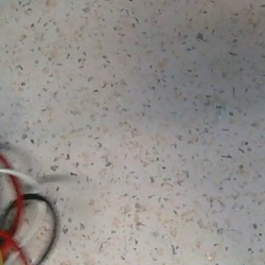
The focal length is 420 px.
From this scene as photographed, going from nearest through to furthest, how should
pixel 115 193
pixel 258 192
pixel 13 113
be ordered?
pixel 258 192 < pixel 115 193 < pixel 13 113

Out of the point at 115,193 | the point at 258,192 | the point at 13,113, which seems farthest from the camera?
the point at 13,113

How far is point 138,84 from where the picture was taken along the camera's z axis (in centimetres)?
23.5

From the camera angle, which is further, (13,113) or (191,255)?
(13,113)

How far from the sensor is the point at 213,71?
0.732 ft

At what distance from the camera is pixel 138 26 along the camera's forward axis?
0.783ft

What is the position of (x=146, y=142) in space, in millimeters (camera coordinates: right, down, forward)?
(8, 5, 230)

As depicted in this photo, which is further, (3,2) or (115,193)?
(3,2)

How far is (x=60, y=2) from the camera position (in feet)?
0.84

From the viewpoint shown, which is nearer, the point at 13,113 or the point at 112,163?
the point at 112,163

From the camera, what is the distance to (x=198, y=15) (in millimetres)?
229

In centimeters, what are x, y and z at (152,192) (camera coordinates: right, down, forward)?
(1.1, 3.2, 22.5)

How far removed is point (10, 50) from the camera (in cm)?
26.0

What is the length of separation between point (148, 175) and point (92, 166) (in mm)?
32

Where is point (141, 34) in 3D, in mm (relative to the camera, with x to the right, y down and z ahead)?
(5, -57, 238)

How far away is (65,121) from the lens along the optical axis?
24.5cm

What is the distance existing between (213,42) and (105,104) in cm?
7.0

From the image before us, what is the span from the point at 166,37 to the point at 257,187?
96mm

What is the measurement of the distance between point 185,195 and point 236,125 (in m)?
0.05

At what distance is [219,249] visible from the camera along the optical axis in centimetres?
21.2

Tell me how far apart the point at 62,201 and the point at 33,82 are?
0.236 ft

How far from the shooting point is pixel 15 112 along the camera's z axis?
25.4 cm

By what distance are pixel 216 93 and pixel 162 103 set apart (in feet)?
0.10
